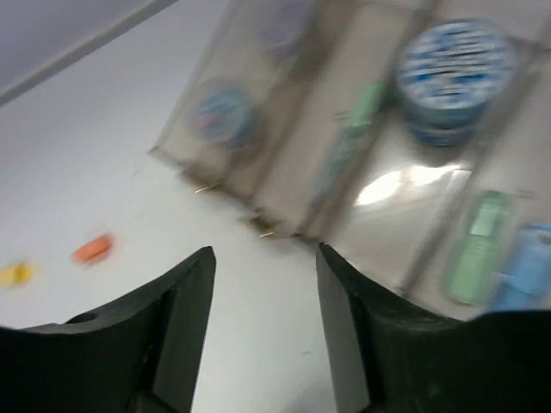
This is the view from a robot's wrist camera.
<question>Of the two, the surface at [172, 150] and the surface at [79, 100], which one is farther back?</question>
<answer>The surface at [79, 100]</answer>
<question>Of the two, the surface at [205, 354] and the surface at [511, 54], which one is farther back?</question>
<answer>The surface at [205, 354]</answer>
<question>Of the two, the surface at [211, 370] and the surface at [165, 354], which one is farther back?</question>
<answer>The surface at [211, 370]</answer>
<question>what depth is the surface at [26, 121] at</question>
<answer>Roughly 47.4 cm</answer>
<question>If I drew a straight line from the surface at [211, 370] to the surface at [165, 354], how long would it be?</question>
<answer>Roughly 27.6 cm</answer>
<question>Now find how far the surface at [172, 150] is from the surface at [79, 100].</question>
<answer>Roughly 23.1 cm</answer>
